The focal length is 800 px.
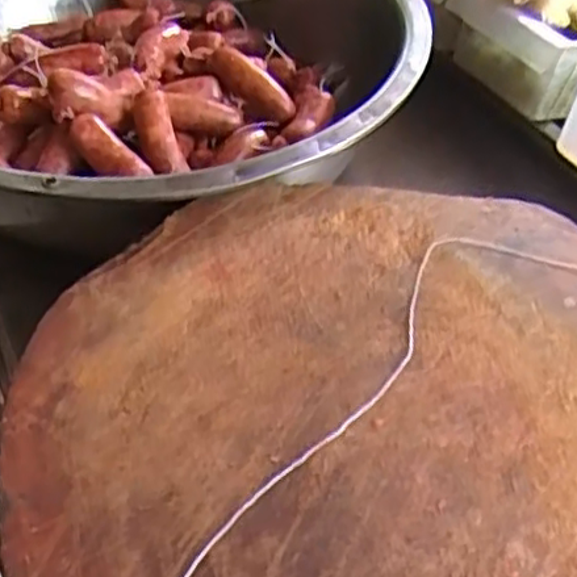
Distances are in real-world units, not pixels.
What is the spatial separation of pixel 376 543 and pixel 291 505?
0.042 meters

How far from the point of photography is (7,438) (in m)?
0.378

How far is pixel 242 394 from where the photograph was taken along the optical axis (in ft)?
1.368

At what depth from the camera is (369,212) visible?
526 millimetres

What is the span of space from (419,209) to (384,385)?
0.489 ft

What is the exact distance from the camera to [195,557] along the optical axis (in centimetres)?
34.7

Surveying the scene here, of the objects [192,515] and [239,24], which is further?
[239,24]

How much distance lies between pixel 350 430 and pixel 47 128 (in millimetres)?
334

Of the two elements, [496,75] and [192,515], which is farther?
[496,75]

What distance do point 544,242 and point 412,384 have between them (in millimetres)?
145

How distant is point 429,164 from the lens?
2.490ft

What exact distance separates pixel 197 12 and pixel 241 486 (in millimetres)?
527

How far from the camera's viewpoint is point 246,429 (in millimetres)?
402

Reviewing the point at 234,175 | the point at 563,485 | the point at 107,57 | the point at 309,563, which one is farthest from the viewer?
the point at 107,57

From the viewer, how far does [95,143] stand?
55.1 centimetres

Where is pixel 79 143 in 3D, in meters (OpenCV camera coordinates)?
(-0.147, -0.101, 0.557)

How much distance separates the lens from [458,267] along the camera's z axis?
19.28 inches

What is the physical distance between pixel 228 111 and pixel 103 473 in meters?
0.348

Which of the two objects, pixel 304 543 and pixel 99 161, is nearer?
pixel 304 543

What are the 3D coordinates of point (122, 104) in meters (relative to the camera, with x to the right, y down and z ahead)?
(-0.123, -0.135, 0.595)

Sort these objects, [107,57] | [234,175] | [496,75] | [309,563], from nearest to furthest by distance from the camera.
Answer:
[309,563] → [234,175] → [107,57] → [496,75]

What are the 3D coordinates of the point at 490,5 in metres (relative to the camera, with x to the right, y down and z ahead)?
(0.155, -0.218, 0.673)

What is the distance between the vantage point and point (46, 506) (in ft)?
1.171
